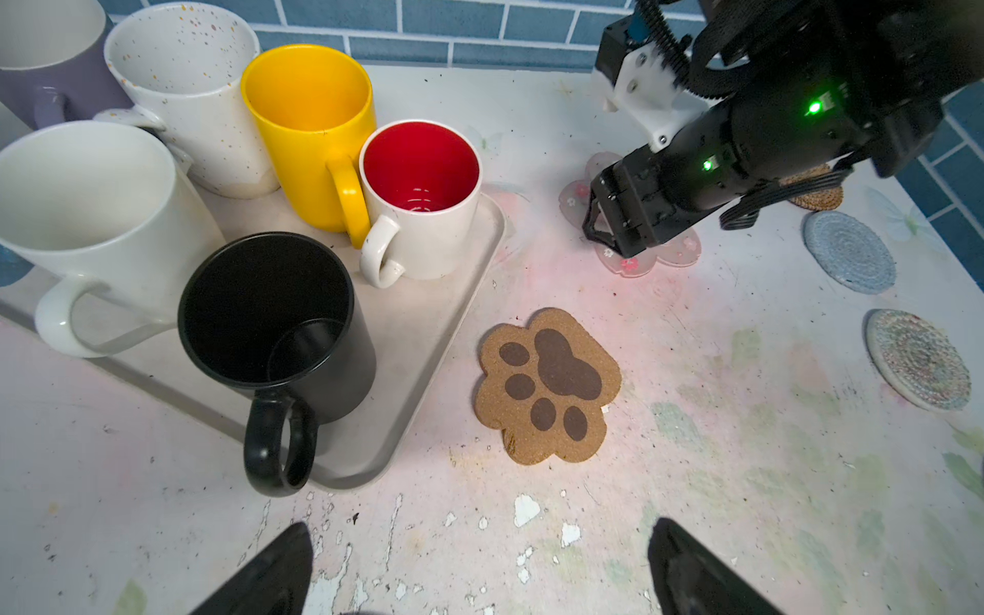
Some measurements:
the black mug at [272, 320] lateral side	Left.
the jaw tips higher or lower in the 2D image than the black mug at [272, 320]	Lower.
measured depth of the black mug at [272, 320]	9 inches.
